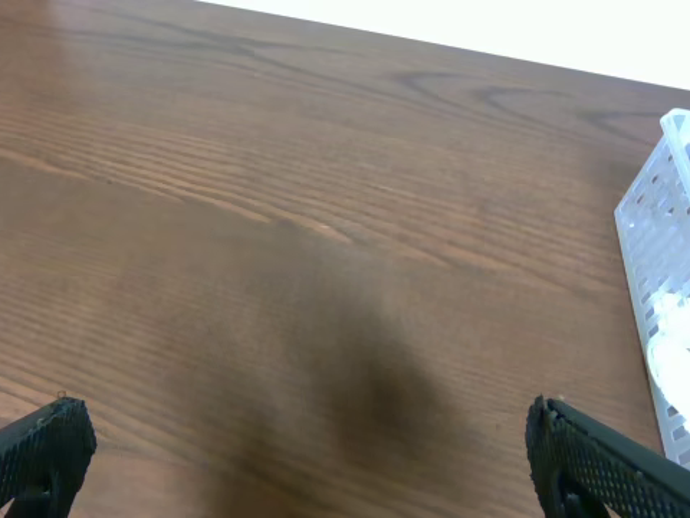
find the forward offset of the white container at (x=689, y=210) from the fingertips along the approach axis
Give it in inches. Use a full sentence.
Depth-wise, along the approach, the white container at (x=689, y=210) lies in front of the fingers by 7.7 inches.
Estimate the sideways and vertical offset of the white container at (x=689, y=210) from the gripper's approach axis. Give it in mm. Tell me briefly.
Go 234 millimeters to the right and 24 millimeters down.
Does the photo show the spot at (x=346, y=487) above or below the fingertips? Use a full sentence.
In the photo, the spot at (x=346, y=487) is below the fingertips.
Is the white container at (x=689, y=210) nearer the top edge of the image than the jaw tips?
Yes.
